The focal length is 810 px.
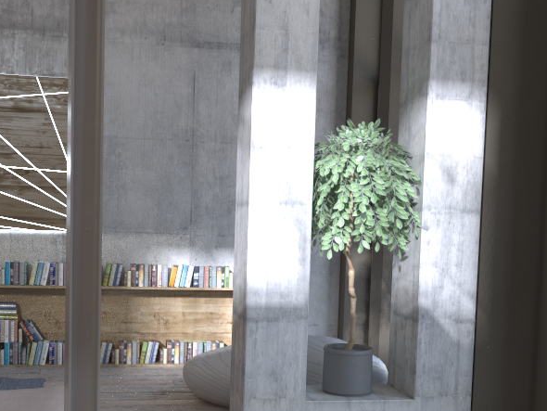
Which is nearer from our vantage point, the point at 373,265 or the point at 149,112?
the point at 373,265

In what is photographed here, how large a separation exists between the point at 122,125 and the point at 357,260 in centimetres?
280

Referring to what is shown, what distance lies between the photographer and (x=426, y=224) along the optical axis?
5320mm

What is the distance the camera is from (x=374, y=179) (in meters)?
5.30

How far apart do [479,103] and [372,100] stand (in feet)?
10.8

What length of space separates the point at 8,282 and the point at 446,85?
15.1 ft

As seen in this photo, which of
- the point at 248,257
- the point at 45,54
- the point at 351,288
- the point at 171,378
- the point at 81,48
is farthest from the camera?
the point at 45,54

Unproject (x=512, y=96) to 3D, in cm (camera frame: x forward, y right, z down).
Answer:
(545, 156, -71)

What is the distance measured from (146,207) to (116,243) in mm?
477

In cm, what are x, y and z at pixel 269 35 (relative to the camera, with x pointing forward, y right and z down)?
(510, -3, -104)

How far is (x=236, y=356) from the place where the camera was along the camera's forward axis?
5319 mm

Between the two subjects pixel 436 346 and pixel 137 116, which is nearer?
pixel 436 346

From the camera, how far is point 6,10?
802cm

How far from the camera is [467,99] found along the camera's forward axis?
538cm

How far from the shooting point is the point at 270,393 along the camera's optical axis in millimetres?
5091

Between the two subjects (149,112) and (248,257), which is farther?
(149,112)

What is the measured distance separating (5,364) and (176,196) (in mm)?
2377

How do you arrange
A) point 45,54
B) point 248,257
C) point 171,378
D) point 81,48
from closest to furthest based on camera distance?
point 81,48, point 248,257, point 171,378, point 45,54

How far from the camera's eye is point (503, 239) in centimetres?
543

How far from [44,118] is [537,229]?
488 cm

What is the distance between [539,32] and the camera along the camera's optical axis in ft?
18.0

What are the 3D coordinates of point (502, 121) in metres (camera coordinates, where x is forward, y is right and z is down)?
(5.43, 1.50, -0.54)

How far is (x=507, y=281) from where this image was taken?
214 inches
